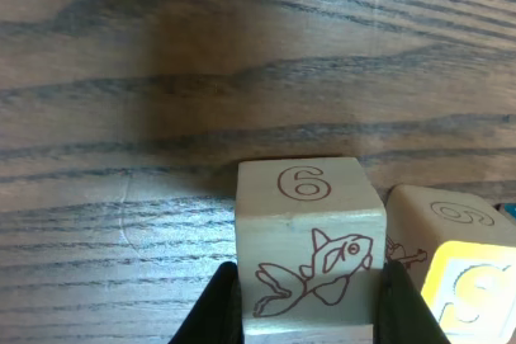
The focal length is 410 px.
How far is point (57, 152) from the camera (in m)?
0.10
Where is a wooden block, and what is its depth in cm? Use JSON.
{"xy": [469, 254], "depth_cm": 9.2}
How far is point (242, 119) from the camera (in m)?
0.11
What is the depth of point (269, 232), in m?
0.08
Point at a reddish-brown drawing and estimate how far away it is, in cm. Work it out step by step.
Position in the image: (345, 251)
Opposite edges: (257, 279), (371, 258)
Apparent size = sqrt((371 - 257)^2 + (279 - 258)^2) = 116 px
True size: about 2.4 cm
Distance from the camera = focal length * true size / apparent size = 410 * 2.4 / 116 = 8.5 cm
